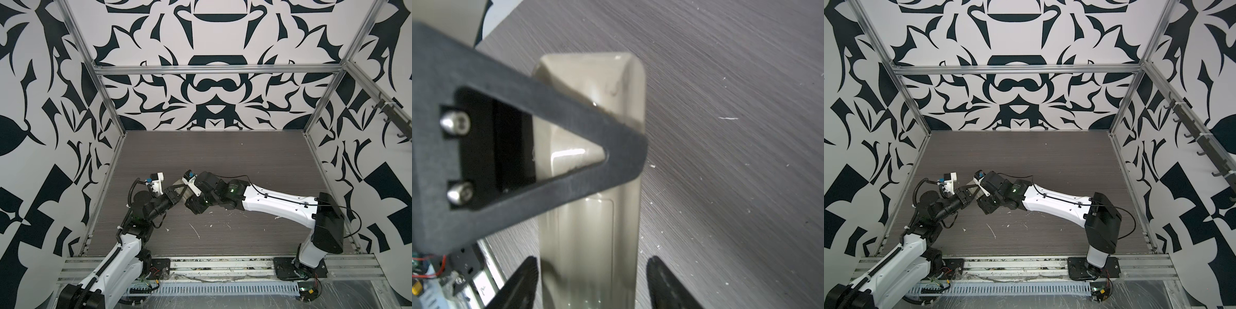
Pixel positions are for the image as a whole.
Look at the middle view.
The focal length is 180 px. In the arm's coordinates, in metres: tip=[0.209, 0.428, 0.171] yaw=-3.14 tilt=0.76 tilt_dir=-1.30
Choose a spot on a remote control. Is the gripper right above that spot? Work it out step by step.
Remote control: at (590, 235)
Spot straight below the gripper: (591, 264)
Error right in the picture: about 0.005 m
Error up in the picture: about 0.016 m
Picture right, in the arm's axes = (cos(yaw), sin(yaw)) = (cos(-3.14), sin(-3.14)) = (-1.000, -0.002)
Picture up, in the arm's axes = (-sin(yaw), cos(yaw)) = (0.002, -1.000)
Move = error right * picture right + error up * picture up = 0.005 * (-1.000, -0.002) + 0.016 * (0.002, -1.000) = (-0.005, -0.016) m
Goal = tip + move = (0.209, 0.428) + (-0.005, -0.016) = (0.204, 0.412) m
Length of the move = sqrt((-0.005)^2 + (-0.016)^2) = 0.017 m
Lined up (within 0.02 m)? 0.017 < 0.02, so yes
